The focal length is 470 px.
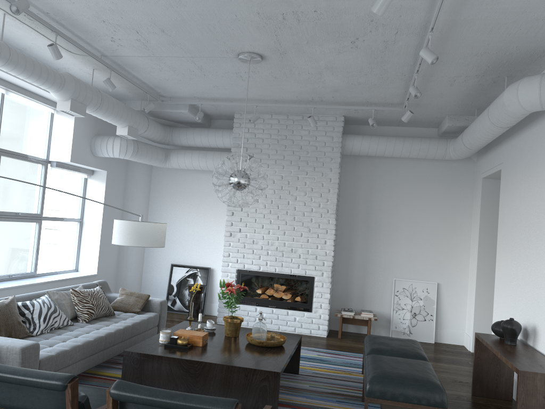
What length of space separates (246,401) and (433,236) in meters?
4.50

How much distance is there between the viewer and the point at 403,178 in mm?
7278

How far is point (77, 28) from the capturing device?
445 centimetres

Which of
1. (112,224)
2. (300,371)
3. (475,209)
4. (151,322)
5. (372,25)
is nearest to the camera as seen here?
(372,25)

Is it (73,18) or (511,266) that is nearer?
(73,18)

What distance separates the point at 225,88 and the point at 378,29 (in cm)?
257

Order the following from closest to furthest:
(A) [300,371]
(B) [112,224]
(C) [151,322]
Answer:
(A) [300,371] < (C) [151,322] < (B) [112,224]

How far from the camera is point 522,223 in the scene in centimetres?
486

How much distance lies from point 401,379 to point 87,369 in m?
2.64

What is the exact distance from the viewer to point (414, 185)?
23.8ft

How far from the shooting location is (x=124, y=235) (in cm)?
376

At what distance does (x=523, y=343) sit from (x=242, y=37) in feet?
12.6

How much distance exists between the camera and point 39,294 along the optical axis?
4.67m

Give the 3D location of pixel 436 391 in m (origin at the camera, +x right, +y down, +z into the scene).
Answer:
(1.19, 1.35, 3.41)

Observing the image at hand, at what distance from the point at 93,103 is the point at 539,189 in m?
4.82

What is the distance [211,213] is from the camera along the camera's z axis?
7812 mm

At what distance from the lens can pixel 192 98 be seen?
6.67m

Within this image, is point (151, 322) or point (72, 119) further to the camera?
point (72, 119)

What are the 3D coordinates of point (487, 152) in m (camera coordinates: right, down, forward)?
(2.94, -0.71, 6.45)

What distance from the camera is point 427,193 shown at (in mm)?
7197

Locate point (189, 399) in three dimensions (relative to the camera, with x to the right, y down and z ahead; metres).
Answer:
(-0.39, 0.90, 2.19)

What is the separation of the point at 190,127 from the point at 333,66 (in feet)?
12.0

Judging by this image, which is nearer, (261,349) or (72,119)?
(261,349)
